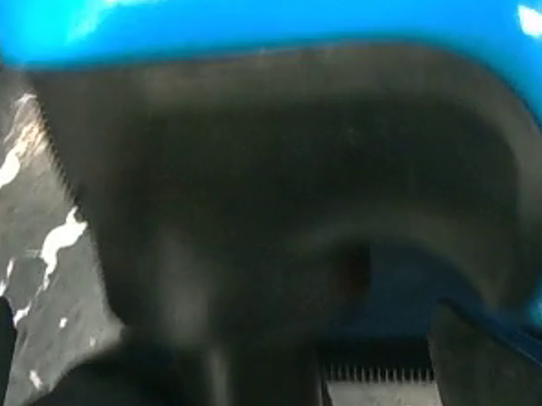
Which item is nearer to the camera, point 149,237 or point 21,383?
point 149,237

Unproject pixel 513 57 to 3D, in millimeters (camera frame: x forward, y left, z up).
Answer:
(91, -30, 18)

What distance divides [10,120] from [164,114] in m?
0.191

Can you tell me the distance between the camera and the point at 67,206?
27.4 centimetres

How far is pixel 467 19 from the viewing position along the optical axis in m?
0.089

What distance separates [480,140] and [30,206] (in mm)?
215

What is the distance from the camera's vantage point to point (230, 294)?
0.114m

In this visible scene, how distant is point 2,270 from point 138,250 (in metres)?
0.186

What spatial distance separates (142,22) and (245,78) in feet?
0.050

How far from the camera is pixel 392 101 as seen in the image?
0.311 feet

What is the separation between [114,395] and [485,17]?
9.4 centimetres

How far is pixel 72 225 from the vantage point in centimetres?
27.4

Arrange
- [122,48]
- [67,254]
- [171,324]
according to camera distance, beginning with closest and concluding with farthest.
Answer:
[122,48]
[171,324]
[67,254]

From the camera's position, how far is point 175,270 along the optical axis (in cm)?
11.2

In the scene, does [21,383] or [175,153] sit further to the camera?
[21,383]

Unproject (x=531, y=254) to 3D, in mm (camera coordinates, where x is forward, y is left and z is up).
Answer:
(101, -36, -7)

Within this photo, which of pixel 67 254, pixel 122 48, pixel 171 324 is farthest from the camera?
pixel 67 254

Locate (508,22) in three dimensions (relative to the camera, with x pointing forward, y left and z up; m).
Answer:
(0.089, -0.029, 0.022)

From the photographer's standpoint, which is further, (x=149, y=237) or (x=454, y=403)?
(x=454, y=403)

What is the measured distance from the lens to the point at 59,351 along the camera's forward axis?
0.919 feet

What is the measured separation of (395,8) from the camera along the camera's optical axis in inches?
3.52

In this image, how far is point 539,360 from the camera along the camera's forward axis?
4.27 inches
